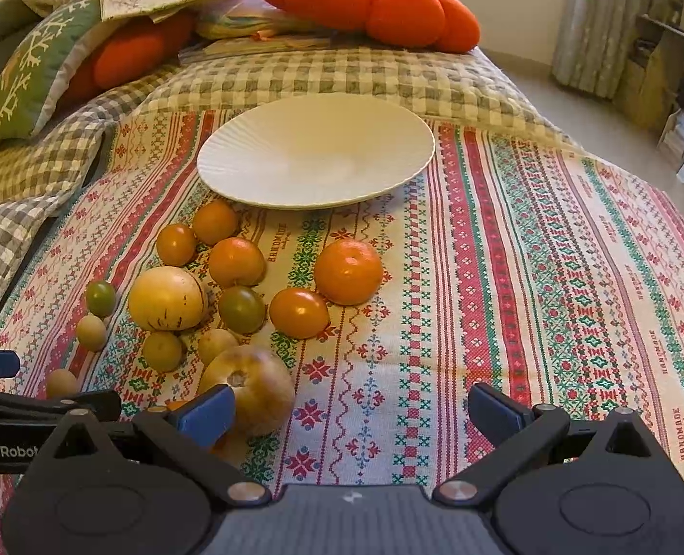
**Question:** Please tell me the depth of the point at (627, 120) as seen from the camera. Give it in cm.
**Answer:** 147.4 cm

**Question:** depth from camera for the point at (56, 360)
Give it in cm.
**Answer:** 21.7 cm

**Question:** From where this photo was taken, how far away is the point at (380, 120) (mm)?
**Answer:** 350 mm

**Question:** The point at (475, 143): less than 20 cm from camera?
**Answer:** No

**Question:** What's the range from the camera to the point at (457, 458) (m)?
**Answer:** 0.173 m

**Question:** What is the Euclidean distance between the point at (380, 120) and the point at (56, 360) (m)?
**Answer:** 0.378 m

